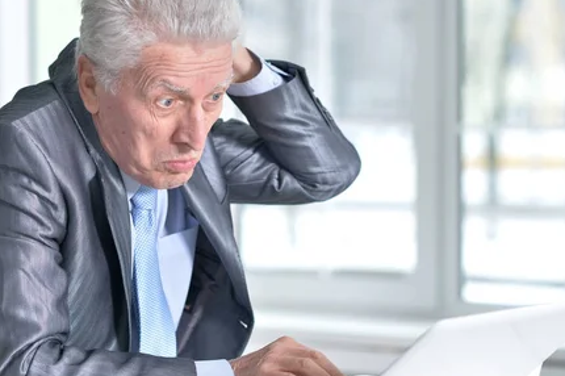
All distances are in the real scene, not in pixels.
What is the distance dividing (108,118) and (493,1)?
218 centimetres

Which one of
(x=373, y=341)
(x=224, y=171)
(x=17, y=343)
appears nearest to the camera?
(x=17, y=343)

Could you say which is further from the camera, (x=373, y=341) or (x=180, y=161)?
(x=373, y=341)

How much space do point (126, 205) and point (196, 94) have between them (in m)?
0.21

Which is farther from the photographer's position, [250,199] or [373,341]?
[373,341]

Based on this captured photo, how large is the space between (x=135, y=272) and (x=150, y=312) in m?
0.07

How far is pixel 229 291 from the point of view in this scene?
228 centimetres

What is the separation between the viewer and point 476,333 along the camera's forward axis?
5.31 feet

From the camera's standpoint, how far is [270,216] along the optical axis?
426 cm

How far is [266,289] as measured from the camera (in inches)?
168

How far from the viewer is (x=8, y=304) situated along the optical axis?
183cm

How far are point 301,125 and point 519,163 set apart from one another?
1.62 metres

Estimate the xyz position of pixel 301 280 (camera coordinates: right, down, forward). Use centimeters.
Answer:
(6, 29, 421)

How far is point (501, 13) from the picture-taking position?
3973mm

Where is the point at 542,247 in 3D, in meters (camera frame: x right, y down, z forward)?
(0.77, 0.18, 3.95)

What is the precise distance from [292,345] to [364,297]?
224cm

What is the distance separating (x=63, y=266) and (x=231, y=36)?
1.40ft

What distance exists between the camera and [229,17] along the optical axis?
2.02 meters

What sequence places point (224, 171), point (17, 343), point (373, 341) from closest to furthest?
1. point (17, 343)
2. point (224, 171)
3. point (373, 341)

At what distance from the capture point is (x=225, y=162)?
245 cm

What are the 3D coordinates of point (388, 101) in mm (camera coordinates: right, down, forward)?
(324, -264, 4084)

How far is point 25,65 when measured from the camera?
4.38 meters

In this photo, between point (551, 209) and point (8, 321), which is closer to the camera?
point (8, 321)
